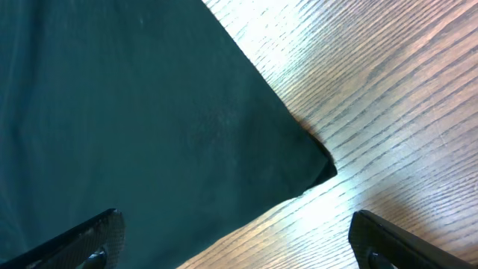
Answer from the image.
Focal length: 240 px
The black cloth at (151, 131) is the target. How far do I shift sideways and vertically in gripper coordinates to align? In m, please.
0.090 left, 0.032 down

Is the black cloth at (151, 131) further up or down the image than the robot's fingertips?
up

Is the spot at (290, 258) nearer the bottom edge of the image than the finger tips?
yes

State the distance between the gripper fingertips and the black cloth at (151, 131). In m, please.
0.186

